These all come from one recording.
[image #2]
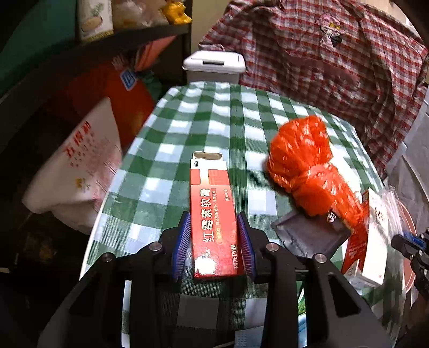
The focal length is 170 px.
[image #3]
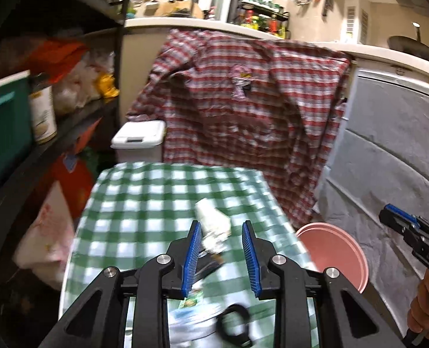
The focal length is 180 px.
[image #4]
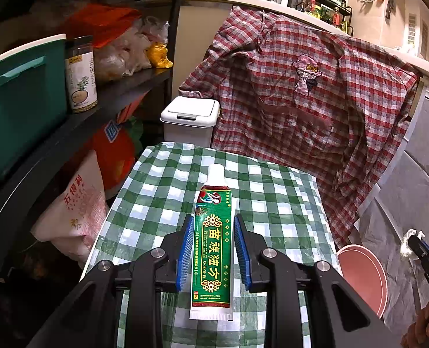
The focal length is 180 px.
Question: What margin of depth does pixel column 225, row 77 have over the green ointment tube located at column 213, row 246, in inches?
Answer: 21.5 in

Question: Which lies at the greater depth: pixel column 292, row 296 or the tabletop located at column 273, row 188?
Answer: the tabletop located at column 273, row 188

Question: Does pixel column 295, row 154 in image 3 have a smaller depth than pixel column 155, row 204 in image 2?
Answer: no

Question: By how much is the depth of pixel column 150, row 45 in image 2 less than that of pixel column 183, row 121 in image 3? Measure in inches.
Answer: 20.5 in

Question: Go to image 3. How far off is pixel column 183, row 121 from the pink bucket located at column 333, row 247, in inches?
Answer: 31.2 in

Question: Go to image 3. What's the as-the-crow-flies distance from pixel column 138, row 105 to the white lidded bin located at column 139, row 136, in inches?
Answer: 7.8 in

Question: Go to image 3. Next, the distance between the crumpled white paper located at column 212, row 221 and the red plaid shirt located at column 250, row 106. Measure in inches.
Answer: 21.1 in

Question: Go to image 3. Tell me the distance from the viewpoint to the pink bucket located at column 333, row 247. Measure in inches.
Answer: 17.0 in

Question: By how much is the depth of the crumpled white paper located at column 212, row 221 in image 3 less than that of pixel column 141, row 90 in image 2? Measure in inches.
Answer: 2.9 in

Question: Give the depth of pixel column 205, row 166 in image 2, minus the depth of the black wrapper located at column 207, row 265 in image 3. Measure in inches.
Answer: -4.6 in

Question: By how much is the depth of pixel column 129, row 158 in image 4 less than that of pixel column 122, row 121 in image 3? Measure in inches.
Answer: 6.3 in

